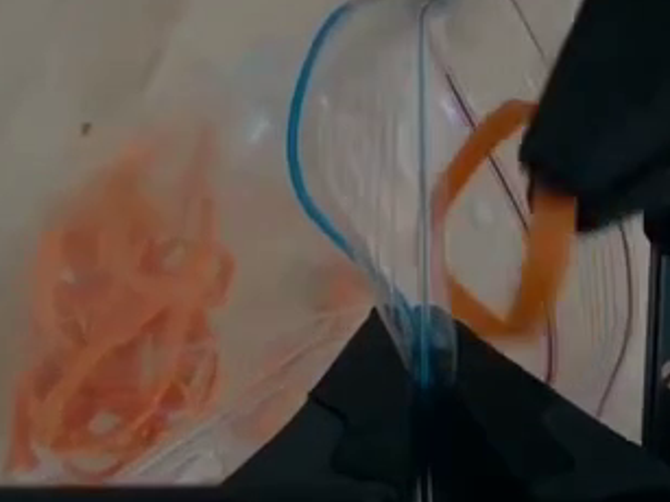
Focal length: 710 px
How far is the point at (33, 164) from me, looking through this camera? ~10.7 in
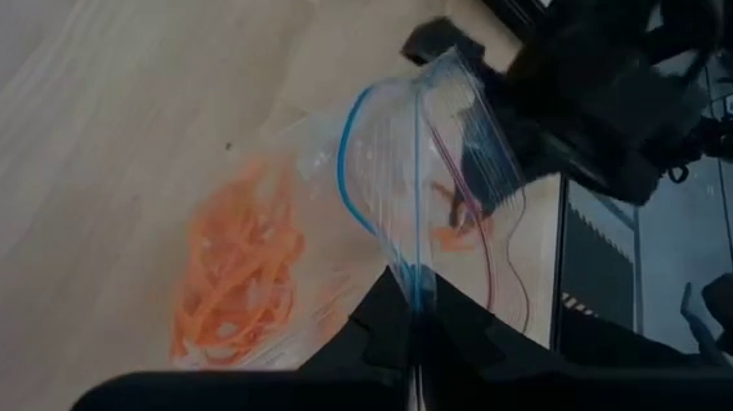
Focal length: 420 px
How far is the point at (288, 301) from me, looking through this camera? ~11.3 in
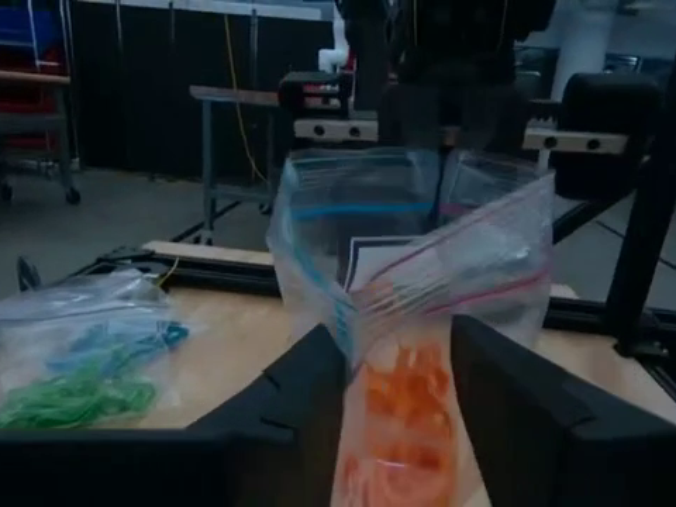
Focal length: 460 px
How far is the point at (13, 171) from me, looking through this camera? ~166.7 in
